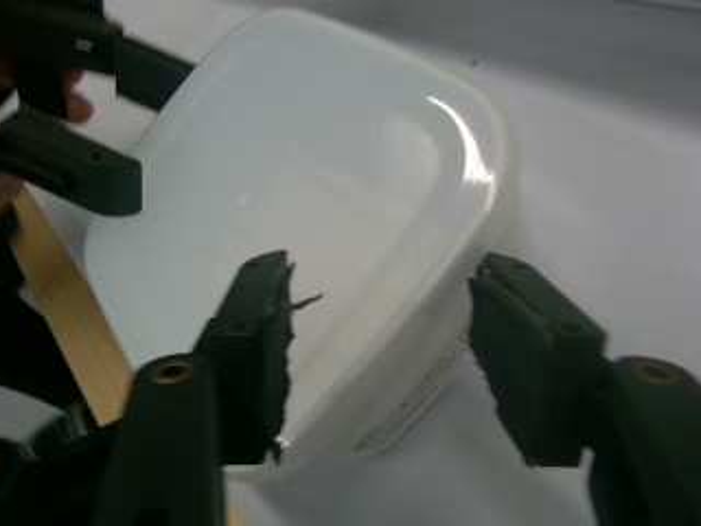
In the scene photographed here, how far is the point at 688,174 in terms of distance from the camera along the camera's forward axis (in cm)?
15.1

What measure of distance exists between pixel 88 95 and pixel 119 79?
192 mm

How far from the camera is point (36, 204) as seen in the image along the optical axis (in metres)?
0.33

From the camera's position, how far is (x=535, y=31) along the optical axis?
19.8 centimetres

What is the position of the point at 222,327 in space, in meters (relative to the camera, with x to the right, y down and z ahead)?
(-0.019, 0.010, 0.070)

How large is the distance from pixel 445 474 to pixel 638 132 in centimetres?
13.0

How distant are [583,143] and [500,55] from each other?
58 millimetres

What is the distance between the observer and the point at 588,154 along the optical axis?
0.17m

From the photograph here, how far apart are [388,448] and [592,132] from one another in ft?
0.43

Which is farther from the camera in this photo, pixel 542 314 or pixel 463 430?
pixel 463 430

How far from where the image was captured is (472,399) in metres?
0.15

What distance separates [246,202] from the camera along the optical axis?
5.67 inches

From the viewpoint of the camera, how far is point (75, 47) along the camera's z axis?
0.18m

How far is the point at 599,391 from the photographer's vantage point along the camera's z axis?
6.7 centimetres

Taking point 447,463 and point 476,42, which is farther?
point 476,42

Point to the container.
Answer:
(316, 220)

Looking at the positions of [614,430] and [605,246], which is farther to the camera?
[605,246]

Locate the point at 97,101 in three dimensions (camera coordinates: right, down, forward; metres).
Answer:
(-0.179, -0.114, 0.331)
